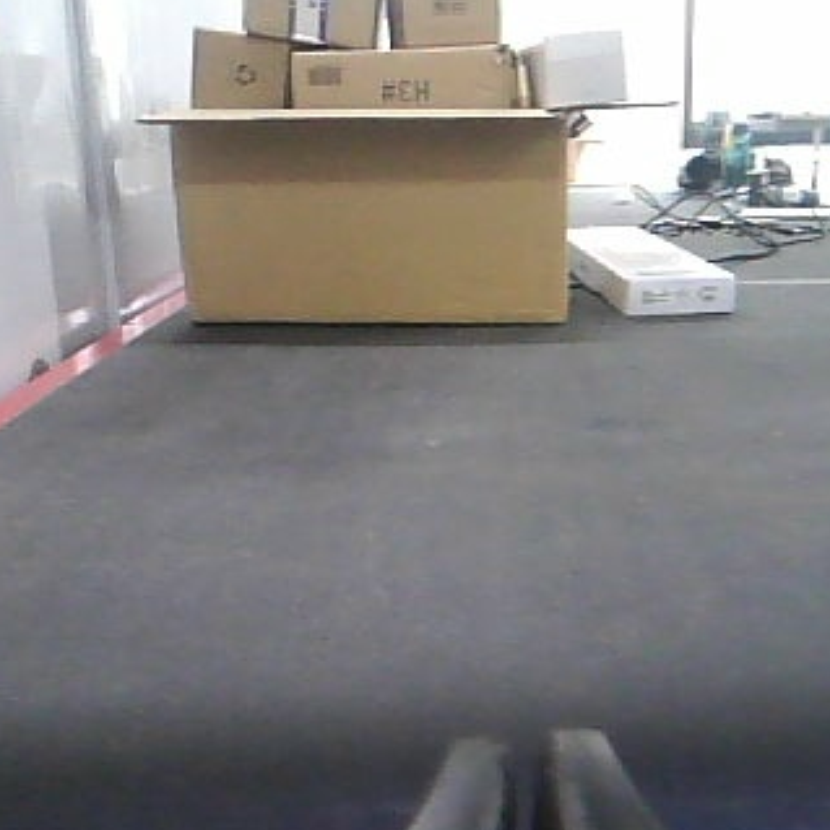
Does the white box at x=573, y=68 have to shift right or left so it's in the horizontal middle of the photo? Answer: Left.
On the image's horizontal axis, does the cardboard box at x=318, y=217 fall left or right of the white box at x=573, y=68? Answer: Left.
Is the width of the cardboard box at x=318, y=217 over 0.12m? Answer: Yes.
